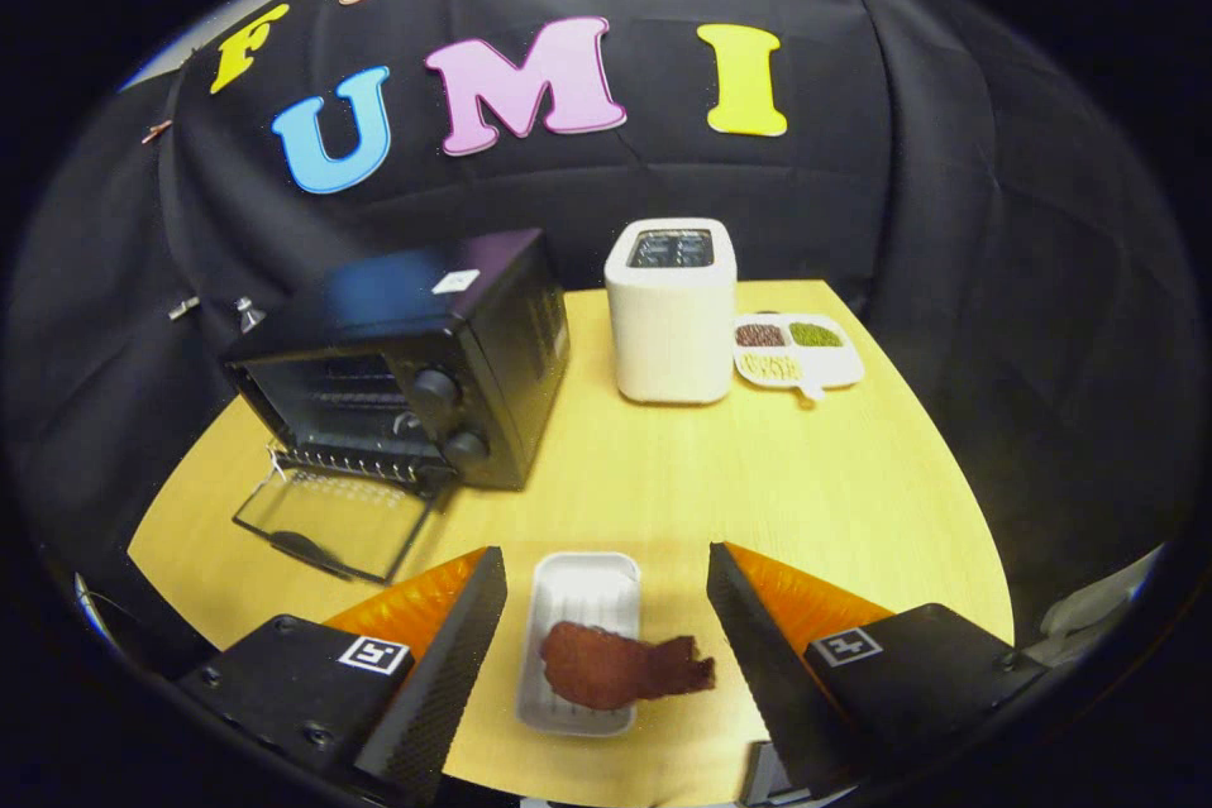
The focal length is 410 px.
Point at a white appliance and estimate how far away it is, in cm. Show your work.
Position in the image: (668, 269)
Edges: (610, 310), (735, 310)
Span in the image = 735 - 610 = 125 px
Actual span: about 11.6 cm
Distance = focal length * actual span / span in the image = 410 * 11.6 / 125 = 38.0 cm
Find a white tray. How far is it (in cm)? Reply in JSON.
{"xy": [583, 588], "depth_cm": 23.9}
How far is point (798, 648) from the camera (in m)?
0.068
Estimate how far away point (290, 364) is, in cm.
40.3
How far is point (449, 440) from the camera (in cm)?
31.0
